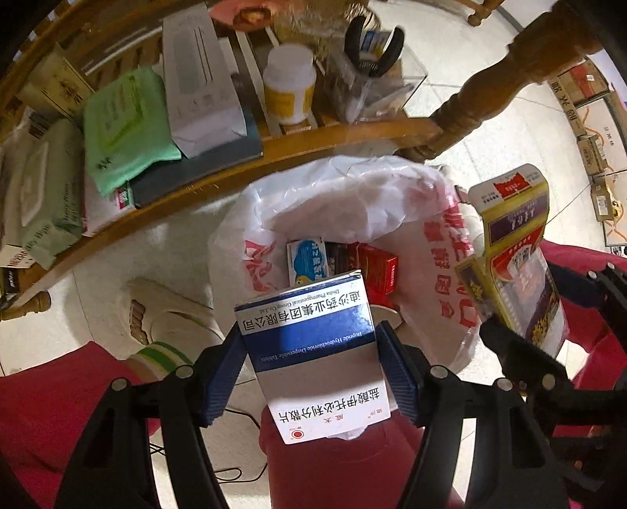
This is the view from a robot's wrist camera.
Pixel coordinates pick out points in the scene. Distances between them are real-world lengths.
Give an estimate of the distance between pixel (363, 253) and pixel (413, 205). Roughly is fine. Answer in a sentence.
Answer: In the real scene, pixel (363, 253) and pixel (413, 205) are separated by 13 centimeters, point to point.
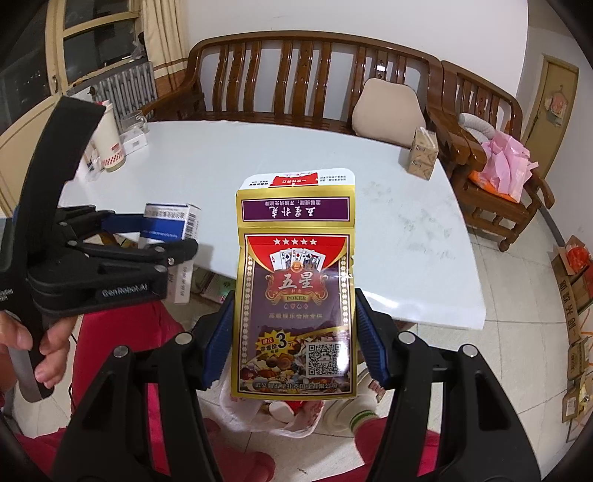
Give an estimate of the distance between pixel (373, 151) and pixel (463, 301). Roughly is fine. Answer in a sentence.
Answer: In the real scene, pixel (373, 151) and pixel (463, 301) are separated by 40 centimeters, point to point.
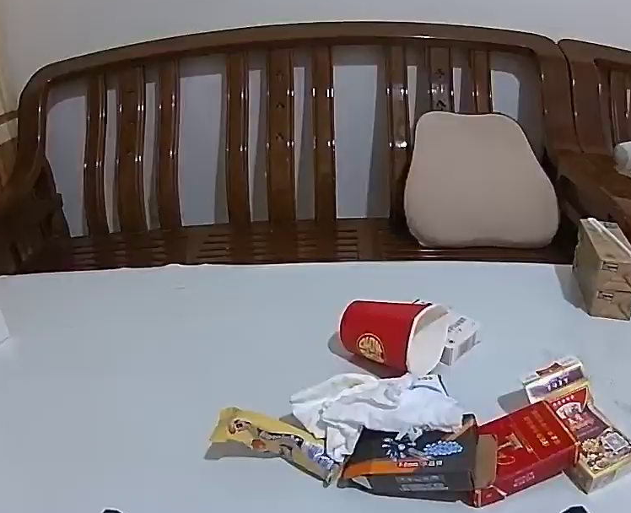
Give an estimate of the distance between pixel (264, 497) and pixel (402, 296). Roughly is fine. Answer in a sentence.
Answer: In the real scene, pixel (264, 497) and pixel (402, 296) are separated by 32 centimeters, point to point.
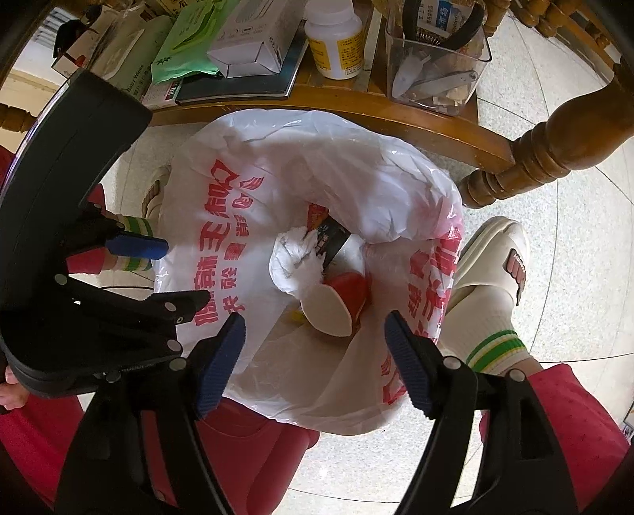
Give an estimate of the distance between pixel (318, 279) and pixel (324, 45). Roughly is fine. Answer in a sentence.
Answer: In the real scene, pixel (318, 279) and pixel (324, 45) are separated by 26 centimeters, point to point.
